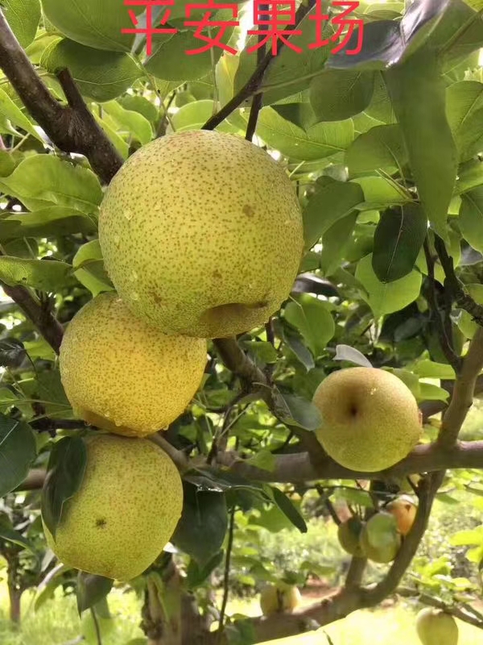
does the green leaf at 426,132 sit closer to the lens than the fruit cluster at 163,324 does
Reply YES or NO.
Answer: YES
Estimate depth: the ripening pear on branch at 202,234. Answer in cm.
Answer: 48.6 cm
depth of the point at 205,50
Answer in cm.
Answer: 54.1 cm
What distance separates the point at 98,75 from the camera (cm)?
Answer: 55.5 cm
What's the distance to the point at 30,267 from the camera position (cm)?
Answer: 60.1 cm
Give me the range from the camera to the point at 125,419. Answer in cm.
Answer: 62.9 cm
